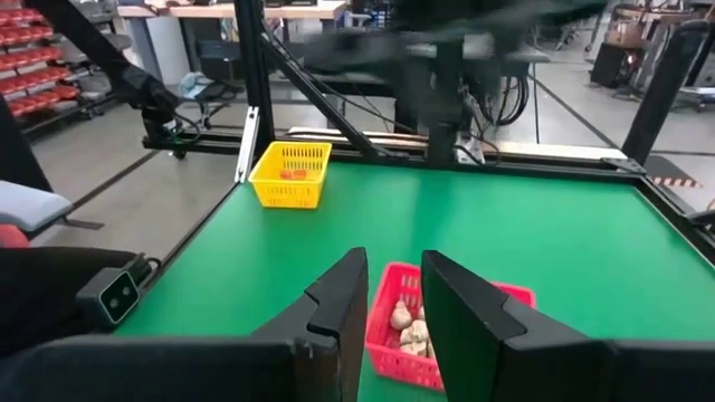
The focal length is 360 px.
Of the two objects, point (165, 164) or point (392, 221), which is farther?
point (165, 164)

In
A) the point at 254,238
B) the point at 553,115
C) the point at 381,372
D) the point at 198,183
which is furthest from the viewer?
the point at 553,115

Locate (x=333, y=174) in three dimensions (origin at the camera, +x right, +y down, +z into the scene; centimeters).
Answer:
(-5.5, -5.4, 69.2)

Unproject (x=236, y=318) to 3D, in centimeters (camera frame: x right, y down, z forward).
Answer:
(-13.9, 12.7, 39.7)

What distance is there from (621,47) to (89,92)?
16.870 ft

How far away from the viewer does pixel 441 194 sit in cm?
63.9

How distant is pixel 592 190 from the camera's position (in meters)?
0.661

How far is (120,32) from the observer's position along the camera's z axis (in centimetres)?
331.9

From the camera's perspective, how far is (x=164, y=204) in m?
2.021

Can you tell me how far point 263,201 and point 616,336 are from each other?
498 millimetres

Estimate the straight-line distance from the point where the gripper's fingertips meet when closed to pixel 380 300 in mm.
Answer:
265

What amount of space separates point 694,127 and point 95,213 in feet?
14.937

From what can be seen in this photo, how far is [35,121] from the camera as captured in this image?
8.574 ft

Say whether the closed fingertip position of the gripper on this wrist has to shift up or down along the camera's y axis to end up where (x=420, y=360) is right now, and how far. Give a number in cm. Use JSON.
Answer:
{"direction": "down", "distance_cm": 11.4}

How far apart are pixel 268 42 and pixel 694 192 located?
272.4cm

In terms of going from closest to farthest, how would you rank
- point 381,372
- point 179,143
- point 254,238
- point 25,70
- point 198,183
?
point 381,372 < point 254,238 < point 179,143 < point 198,183 < point 25,70

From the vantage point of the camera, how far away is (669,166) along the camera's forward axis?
2469 mm

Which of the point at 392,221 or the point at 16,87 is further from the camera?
the point at 16,87

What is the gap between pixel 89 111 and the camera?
10.154 feet

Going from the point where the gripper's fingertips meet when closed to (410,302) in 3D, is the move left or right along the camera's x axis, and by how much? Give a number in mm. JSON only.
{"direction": "right", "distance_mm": 43}

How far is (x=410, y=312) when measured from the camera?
40.0cm

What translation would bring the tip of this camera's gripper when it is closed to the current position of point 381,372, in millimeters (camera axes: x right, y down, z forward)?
(7, 140, 228)

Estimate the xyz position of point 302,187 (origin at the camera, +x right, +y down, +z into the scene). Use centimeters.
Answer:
(-9.4, -2.5, 56.6)

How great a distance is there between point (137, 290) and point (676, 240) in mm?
738

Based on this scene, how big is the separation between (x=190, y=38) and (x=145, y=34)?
399 millimetres

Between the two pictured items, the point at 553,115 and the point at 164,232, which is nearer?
the point at 164,232

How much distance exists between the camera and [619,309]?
1.384 ft
